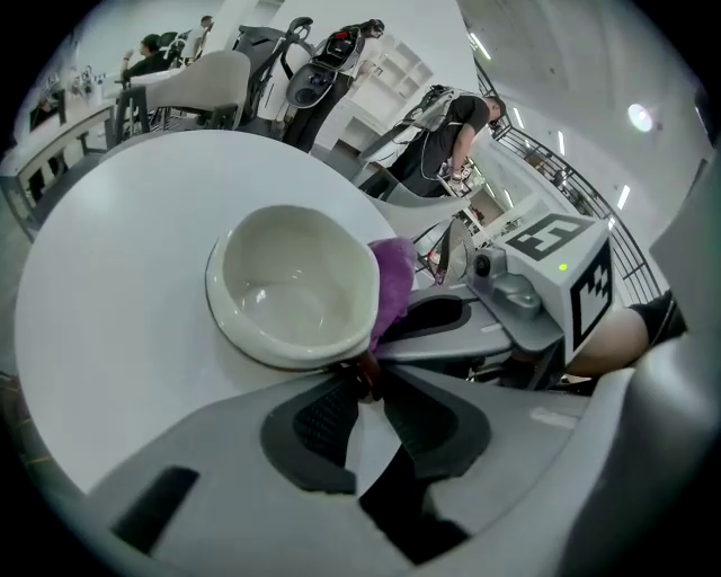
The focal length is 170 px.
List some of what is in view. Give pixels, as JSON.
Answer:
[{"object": "mug", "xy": [294, 281]}]

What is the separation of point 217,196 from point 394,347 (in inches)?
9.17

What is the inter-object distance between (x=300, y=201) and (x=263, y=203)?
0.178 ft

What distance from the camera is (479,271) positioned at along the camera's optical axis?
0.395ft

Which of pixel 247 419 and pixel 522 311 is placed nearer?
pixel 247 419

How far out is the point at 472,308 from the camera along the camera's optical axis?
0.105 metres

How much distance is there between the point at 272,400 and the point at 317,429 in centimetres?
2.5

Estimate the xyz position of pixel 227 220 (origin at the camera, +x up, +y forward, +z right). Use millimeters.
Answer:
(68, 141, -142)

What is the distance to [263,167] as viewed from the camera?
0.202m

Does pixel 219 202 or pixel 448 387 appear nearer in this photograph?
pixel 448 387

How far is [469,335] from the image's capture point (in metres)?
0.086

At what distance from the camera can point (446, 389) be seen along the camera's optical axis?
67mm

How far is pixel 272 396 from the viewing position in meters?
0.063

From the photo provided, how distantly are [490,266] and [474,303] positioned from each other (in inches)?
1.19

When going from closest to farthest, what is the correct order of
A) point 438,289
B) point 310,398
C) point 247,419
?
point 247,419
point 310,398
point 438,289

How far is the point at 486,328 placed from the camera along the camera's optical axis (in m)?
0.086

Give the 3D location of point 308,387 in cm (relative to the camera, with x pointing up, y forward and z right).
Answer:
(-5.1, 7.6, -2.8)

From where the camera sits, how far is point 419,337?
0.322 feet
